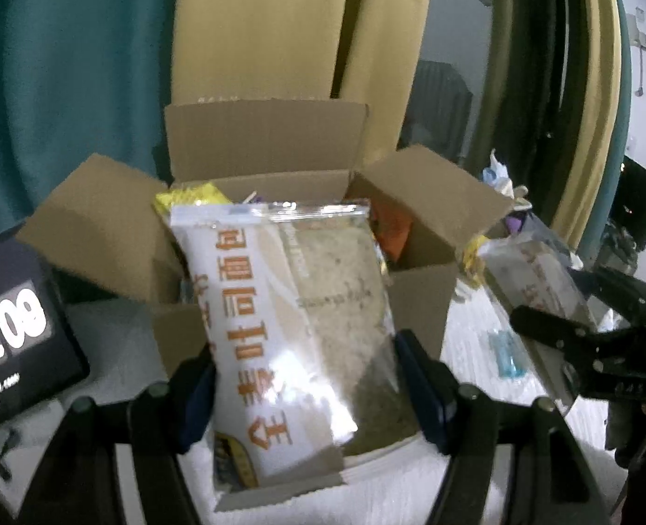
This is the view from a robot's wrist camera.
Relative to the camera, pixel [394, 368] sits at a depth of 4.1 inches.
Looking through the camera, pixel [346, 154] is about 15.4 inches away.
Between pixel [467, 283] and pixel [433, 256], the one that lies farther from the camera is pixel [467, 283].
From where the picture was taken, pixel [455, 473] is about 1.8 inches away.
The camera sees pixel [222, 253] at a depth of 4.0 inches.
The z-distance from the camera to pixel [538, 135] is 29.7 inches.
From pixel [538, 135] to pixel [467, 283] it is 33.4 inches.
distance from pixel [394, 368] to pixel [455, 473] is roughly 2.3 inches
